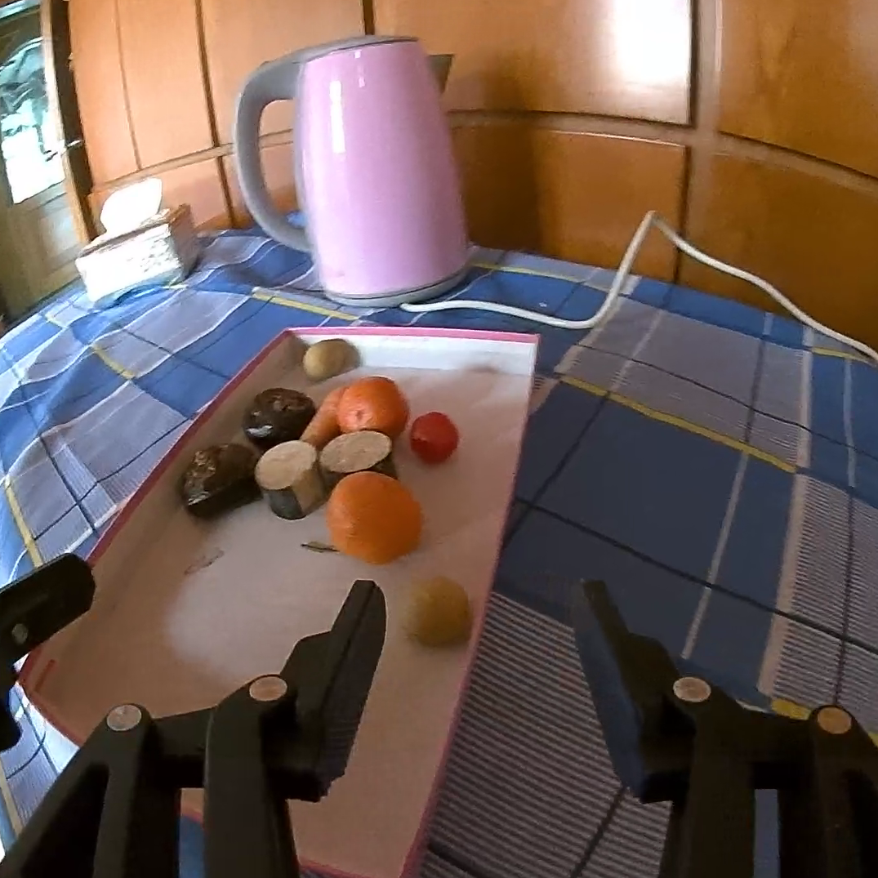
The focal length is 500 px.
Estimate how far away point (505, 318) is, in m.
0.39
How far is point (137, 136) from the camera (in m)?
0.74
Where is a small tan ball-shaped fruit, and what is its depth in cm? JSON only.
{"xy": [437, 601], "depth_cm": 17.4}
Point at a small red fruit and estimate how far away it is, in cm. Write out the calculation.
Position in the image: (432, 435)
Edges: (415, 419), (451, 454)
Apparent size = sqrt((451 - 415)^2 + (454 - 419)^2) = 50 px
Actual size: about 2.6 cm
Depth = focal length * actual size / apparent size = 500 * 2.6 / 50 = 26.0 cm
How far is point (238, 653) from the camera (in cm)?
18.1
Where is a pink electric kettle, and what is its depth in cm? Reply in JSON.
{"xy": [373, 148], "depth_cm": 33.4}
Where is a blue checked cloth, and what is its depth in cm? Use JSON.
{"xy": [817, 545], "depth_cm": 22.0}
